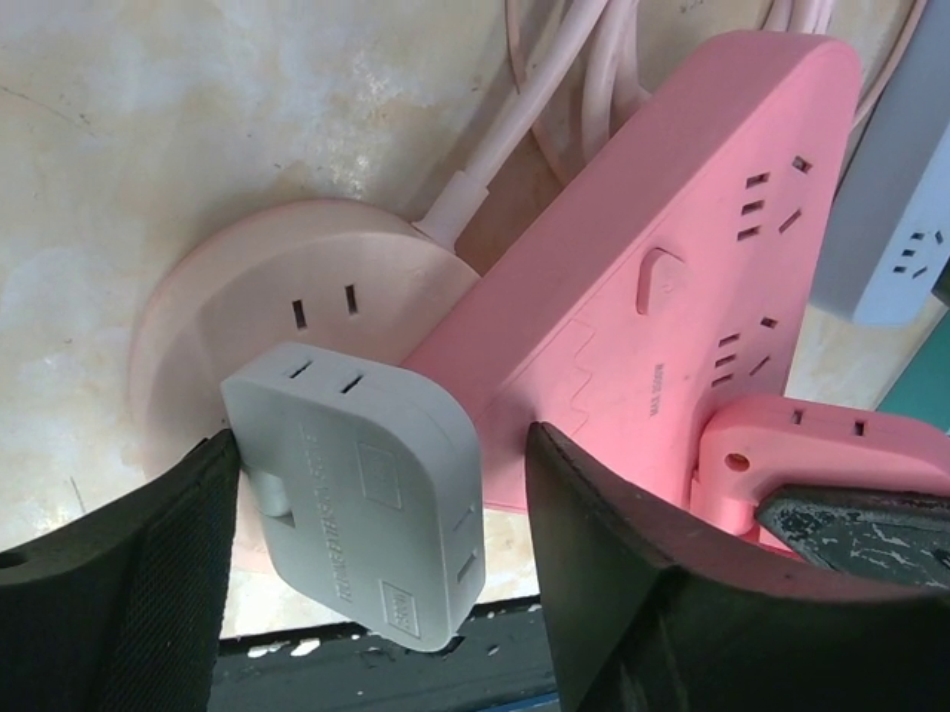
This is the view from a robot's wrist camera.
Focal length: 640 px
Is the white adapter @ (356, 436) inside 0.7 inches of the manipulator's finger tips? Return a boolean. False
